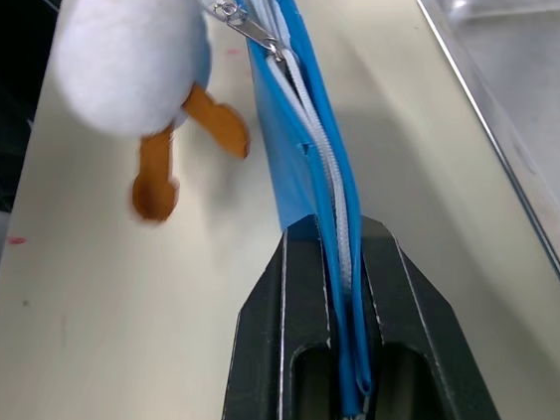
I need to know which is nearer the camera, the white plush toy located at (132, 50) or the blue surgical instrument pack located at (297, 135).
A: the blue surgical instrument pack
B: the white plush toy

A

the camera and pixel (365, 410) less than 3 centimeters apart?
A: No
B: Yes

A

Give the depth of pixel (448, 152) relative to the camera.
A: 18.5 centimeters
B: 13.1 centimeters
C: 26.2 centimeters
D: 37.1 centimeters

A

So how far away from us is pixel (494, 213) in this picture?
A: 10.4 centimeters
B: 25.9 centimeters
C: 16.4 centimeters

C

